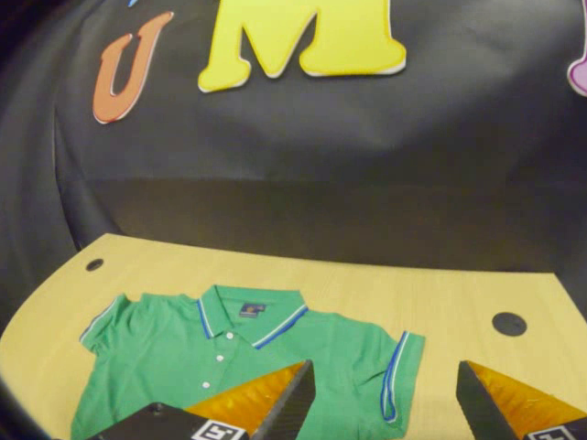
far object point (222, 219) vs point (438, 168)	Point (222, 219).
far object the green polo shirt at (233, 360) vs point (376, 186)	Point (376, 186).
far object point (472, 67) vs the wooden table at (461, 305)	The wooden table at (461, 305).
